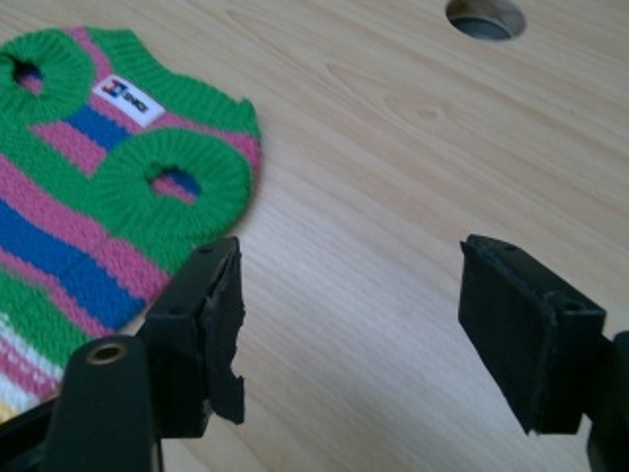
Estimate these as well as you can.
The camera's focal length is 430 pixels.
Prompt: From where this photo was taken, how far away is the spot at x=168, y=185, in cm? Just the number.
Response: 18.9

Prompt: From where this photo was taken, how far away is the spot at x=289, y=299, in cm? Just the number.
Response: 16.8

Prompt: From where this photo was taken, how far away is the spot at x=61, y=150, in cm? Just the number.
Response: 19.3

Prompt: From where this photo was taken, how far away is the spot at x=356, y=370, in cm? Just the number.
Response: 15.5

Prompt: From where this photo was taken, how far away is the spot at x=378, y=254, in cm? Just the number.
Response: 17.9

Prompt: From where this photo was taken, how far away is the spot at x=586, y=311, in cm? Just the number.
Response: 6.7

